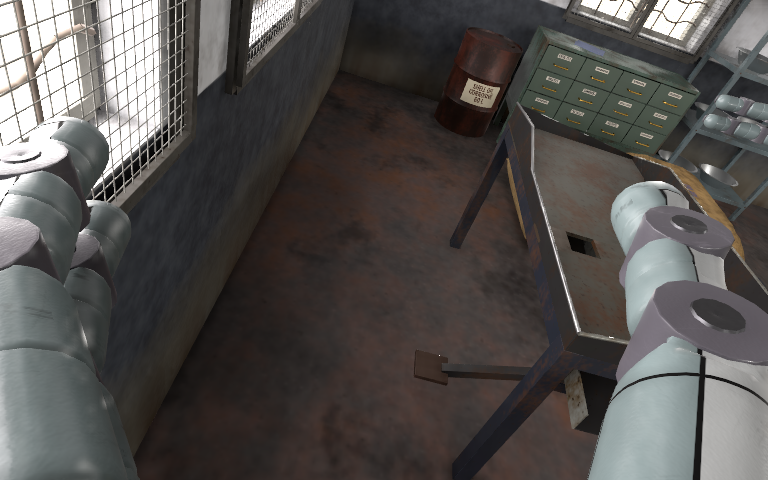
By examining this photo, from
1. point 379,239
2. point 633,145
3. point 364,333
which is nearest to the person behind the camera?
point 364,333

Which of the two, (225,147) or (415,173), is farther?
(415,173)

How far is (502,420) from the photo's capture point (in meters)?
1.22

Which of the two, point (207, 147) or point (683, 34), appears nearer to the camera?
point (207, 147)

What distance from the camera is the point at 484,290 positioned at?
214.1 cm

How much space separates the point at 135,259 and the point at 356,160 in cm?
188.4

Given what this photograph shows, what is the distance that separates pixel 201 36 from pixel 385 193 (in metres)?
1.66

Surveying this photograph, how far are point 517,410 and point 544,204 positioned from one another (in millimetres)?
634

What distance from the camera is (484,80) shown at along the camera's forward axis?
121.30 inches

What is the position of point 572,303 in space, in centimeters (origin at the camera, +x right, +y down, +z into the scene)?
(41.9, 14.1, 104.8)

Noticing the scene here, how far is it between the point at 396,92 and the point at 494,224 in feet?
5.05

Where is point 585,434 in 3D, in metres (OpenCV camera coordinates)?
(0.727, 0.701, 1.699)

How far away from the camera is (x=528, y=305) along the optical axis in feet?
7.05

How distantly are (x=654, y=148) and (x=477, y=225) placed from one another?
5.542 feet

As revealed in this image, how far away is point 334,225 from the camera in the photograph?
2.19m

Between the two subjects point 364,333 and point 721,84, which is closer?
point 364,333

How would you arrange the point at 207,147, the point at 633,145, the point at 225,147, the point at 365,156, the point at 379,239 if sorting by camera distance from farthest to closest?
the point at 633,145
the point at 365,156
the point at 379,239
the point at 225,147
the point at 207,147

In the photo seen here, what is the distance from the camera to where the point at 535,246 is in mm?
1330

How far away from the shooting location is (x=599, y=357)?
1025 mm

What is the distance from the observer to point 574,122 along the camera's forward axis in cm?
320.5

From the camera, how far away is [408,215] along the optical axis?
241.6 centimetres

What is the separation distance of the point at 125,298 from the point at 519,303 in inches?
66.06

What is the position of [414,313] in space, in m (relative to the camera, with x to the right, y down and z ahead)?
(0.124, 0.298, 1.910)
